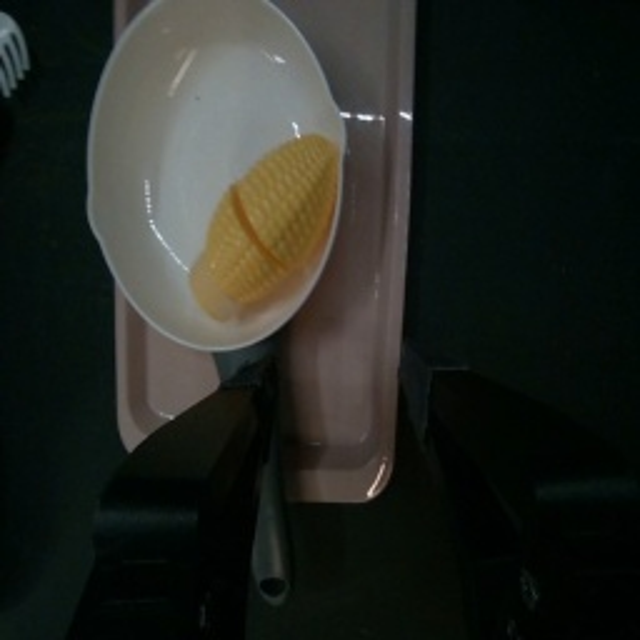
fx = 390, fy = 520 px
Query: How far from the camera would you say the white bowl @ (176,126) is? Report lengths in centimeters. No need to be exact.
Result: 18 cm
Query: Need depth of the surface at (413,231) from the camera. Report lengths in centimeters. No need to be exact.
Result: 18 cm
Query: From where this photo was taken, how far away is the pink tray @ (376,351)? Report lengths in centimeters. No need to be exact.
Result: 18 cm
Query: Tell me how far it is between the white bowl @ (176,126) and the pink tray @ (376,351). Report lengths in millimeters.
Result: 123 mm
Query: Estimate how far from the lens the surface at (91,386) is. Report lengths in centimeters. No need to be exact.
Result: 22 cm
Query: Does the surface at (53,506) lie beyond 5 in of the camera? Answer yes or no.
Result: yes
